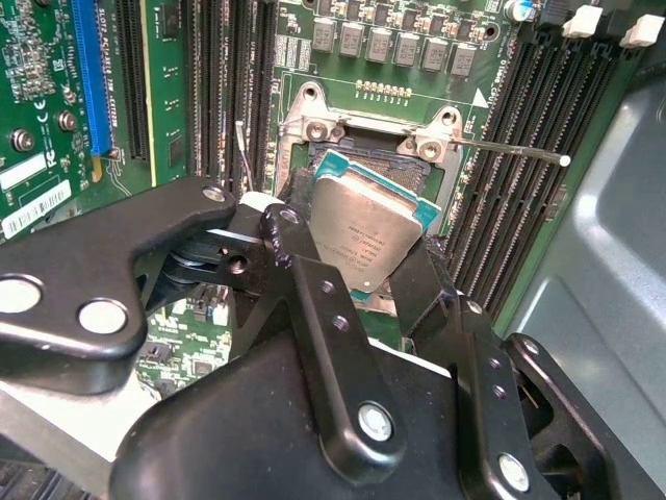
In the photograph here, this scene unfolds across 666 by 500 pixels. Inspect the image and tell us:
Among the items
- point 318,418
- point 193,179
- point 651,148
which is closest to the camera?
point 318,418

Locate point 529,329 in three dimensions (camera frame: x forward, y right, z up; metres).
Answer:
(0.201, 0.097, -0.040)

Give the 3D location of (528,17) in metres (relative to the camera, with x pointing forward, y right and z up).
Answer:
(0.137, 0.066, 0.078)

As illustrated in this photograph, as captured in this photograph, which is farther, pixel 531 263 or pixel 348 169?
pixel 531 263

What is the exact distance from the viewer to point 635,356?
0.134 meters

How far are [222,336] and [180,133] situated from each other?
119 mm

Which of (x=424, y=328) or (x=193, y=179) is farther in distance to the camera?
(x=424, y=328)

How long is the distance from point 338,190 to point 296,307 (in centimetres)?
6.4

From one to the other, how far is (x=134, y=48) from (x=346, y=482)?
0.166m

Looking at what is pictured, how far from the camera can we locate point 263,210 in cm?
11.9

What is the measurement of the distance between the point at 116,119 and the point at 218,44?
56mm

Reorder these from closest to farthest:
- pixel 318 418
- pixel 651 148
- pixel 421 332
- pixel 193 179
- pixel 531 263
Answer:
pixel 318 418 → pixel 193 179 → pixel 421 332 → pixel 651 148 → pixel 531 263

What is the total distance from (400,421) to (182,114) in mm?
143

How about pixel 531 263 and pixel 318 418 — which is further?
pixel 531 263

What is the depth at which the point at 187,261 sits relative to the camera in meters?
0.100

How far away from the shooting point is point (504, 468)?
0.066 m

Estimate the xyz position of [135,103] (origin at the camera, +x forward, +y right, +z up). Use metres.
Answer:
(0.164, -0.079, 0.058)

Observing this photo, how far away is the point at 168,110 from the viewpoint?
0.150m

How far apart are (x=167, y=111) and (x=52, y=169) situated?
46 mm

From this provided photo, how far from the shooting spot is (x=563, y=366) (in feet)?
0.557

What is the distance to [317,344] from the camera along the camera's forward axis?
70mm

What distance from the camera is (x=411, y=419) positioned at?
0.074 meters

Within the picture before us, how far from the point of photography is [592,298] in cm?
15.9
